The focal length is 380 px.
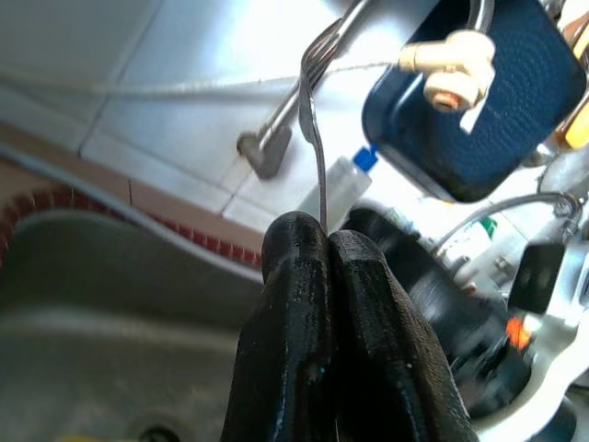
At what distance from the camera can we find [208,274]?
1.509 feet

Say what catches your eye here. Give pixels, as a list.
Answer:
- metal fork (313, 82)

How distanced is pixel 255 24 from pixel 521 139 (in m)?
0.425

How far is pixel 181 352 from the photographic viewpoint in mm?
491

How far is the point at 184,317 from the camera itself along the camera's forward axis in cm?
49.1

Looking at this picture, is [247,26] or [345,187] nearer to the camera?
[247,26]

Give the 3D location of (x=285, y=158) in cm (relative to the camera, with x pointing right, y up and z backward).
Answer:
(-1.1, 8.8, -52.6)

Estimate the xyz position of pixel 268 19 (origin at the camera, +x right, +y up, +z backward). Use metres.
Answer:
(-0.028, 0.226, -0.413)

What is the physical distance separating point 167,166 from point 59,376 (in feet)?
0.826

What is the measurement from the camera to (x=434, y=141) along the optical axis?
1.789 ft

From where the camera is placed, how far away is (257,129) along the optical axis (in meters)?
0.479

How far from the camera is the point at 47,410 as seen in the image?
13.21 inches

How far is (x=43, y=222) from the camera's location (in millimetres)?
320

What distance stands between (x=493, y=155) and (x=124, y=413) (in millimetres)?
597

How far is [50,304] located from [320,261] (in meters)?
0.405

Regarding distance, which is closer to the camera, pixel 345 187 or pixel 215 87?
pixel 215 87

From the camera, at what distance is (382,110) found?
514 millimetres
